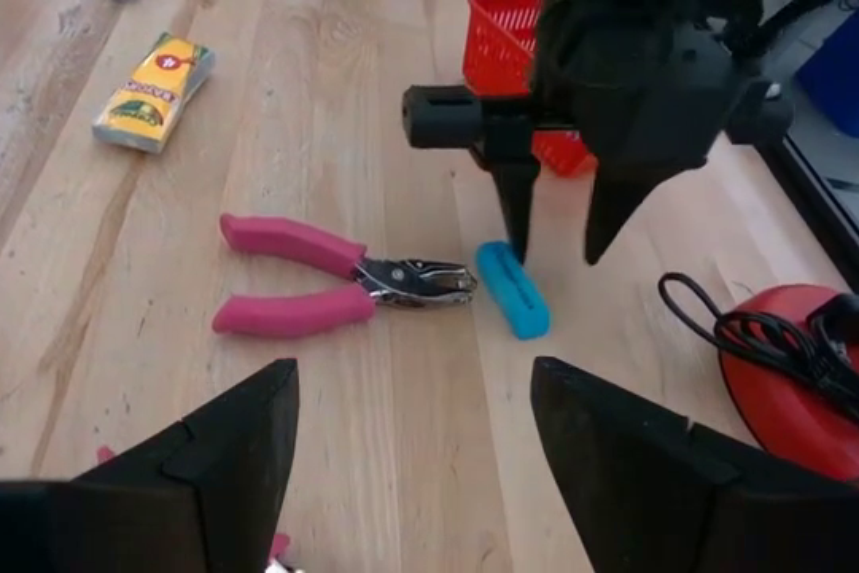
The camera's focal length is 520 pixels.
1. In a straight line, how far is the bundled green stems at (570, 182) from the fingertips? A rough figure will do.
I don't see any bundled green stems in this image.
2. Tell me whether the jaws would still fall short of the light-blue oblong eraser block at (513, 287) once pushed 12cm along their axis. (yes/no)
Yes.
